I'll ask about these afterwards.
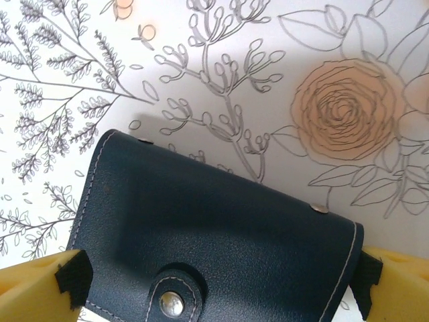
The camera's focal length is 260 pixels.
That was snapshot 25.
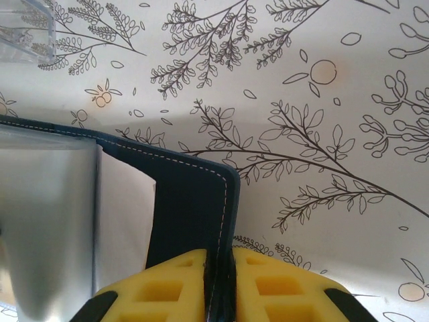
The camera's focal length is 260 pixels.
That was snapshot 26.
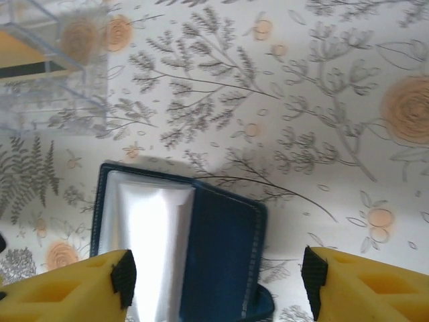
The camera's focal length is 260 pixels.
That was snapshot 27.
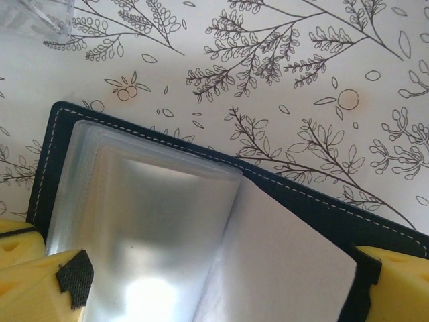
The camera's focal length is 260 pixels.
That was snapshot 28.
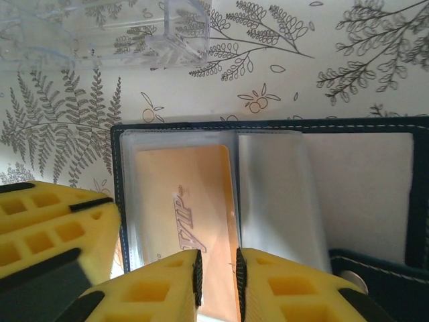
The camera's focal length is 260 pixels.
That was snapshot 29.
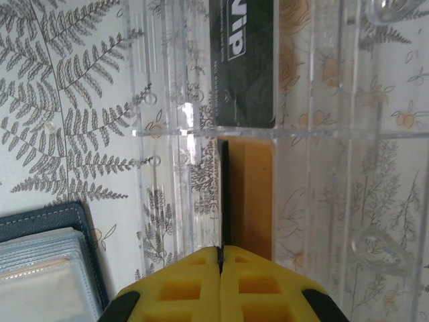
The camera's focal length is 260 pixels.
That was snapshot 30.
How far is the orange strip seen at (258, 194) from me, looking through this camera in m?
0.103 m.
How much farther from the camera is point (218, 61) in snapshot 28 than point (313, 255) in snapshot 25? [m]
0.024 m.
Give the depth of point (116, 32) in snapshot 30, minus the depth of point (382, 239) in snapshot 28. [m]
0.025 m.
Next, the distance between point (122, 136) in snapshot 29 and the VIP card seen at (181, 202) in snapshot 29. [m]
0.060 m.
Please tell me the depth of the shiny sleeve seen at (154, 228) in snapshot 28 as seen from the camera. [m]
0.101 m.
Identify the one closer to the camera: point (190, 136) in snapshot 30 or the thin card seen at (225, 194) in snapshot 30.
The thin card seen at (225, 194) in snapshot 30.
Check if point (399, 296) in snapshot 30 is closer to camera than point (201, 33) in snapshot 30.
No.
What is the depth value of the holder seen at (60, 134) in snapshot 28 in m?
0.112 m.
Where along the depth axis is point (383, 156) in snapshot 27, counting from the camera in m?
0.152 m.
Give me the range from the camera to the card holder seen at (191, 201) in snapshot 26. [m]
0.105 m.
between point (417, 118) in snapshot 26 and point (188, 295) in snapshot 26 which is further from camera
Point (417, 118) in snapshot 26.
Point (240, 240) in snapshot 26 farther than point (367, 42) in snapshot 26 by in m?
0.024 m.
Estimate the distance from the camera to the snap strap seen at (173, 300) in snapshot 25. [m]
0.093 m.
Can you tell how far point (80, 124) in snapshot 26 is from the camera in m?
0.126 m.
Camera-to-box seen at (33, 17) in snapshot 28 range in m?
0.107 m.
